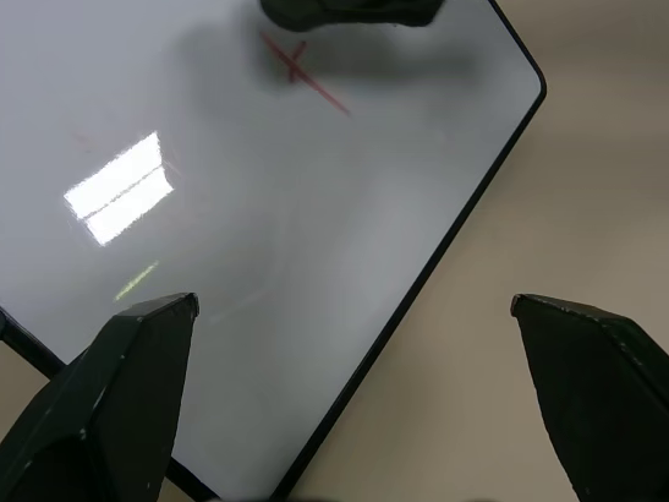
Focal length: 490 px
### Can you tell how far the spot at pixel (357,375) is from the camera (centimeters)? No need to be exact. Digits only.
17

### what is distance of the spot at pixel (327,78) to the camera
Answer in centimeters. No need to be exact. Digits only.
19

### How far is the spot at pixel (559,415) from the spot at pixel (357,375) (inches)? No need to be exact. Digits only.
4

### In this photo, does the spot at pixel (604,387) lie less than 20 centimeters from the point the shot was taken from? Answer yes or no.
Yes

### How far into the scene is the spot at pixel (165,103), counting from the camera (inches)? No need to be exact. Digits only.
6

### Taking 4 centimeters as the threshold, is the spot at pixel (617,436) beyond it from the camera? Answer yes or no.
Yes

